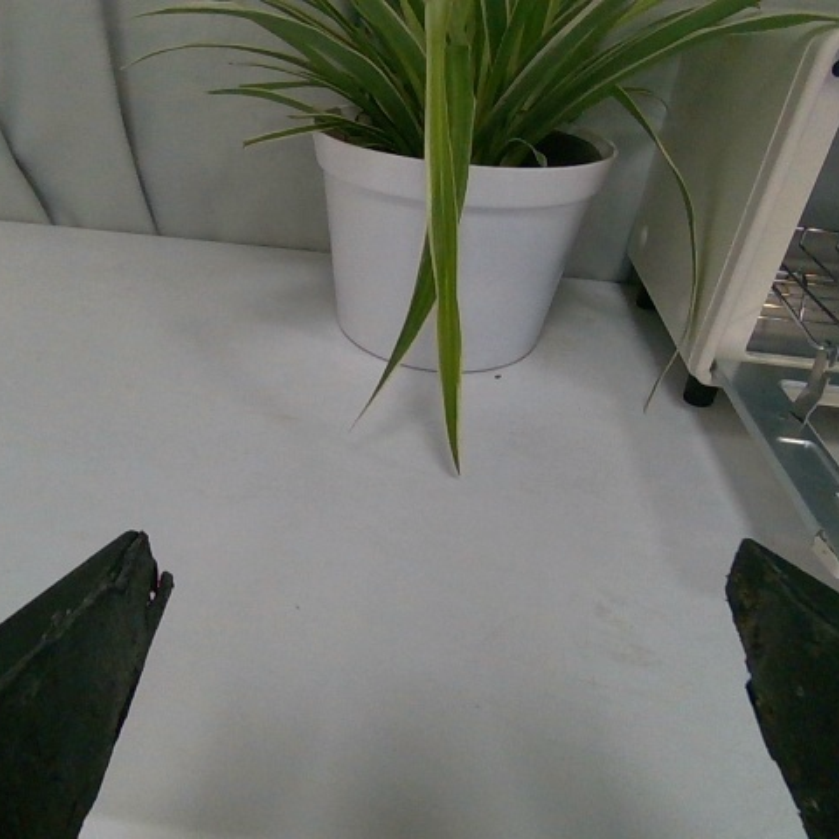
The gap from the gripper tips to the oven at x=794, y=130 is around 31 centimeters.
